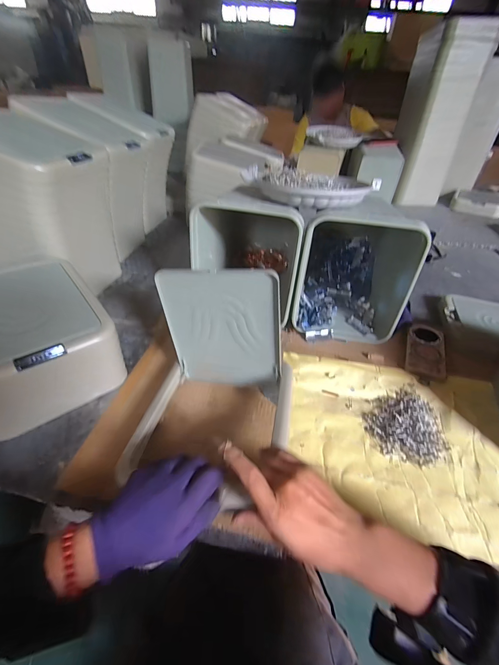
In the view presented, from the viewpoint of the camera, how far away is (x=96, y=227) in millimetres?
674

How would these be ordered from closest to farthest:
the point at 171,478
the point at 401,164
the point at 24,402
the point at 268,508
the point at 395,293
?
1. the point at 268,508
2. the point at 171,478
3. the point at 24,402
4. the point at 395,293
5. the point at 401,164

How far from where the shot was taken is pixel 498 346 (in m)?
0.580

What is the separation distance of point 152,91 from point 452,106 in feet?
4.540

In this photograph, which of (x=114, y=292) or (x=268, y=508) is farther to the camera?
(x=114, y=292)

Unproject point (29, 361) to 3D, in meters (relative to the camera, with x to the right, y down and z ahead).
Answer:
(-0.290, 0.039, 0.387)

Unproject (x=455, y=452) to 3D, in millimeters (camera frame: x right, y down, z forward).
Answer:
(321, 187, 458)

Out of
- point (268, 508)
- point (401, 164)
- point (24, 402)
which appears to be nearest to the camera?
point (268, 508)

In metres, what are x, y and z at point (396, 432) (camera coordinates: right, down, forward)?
(0.235, 0.160, 0.468)

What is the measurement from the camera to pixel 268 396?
0.521m

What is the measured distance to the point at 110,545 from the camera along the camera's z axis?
28.6 centimetres

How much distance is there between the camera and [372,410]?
1.677ft

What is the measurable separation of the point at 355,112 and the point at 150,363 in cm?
216.2

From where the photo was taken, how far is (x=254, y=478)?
11.16 inches

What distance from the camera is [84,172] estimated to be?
580 mm

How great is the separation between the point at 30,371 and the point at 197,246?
1.168ft

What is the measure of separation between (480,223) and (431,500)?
4.745 ft

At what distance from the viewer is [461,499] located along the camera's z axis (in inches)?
15.82

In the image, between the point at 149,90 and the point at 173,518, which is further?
the point at 149,90

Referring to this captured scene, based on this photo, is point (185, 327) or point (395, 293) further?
point (395, 293)

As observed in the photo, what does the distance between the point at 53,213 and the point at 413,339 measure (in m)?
0.770

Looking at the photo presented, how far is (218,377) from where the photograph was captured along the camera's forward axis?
1.726 ft

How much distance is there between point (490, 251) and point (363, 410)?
957 millimetres
